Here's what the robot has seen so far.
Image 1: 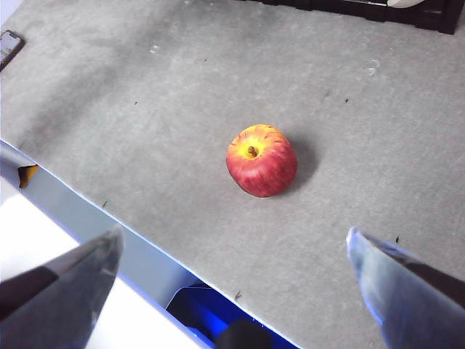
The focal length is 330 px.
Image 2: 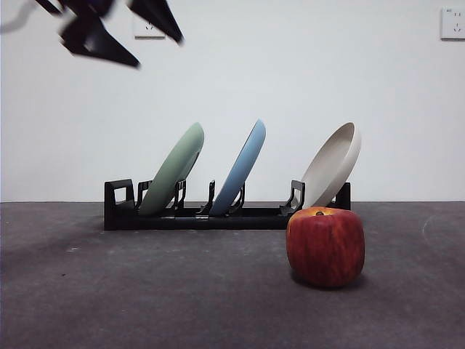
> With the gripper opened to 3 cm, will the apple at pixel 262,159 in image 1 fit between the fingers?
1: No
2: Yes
1
